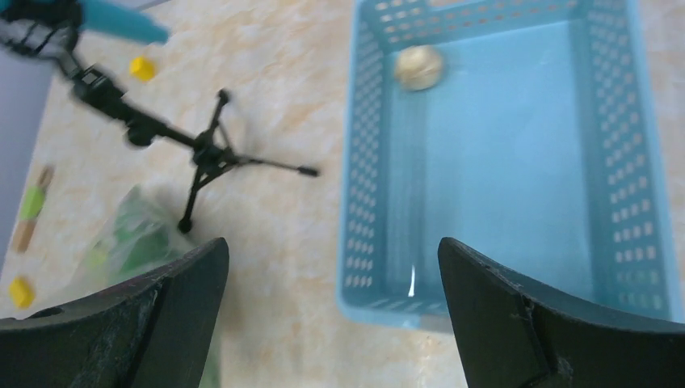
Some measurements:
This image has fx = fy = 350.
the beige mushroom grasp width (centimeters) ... 5
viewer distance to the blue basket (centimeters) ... 32
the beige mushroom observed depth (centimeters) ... 34
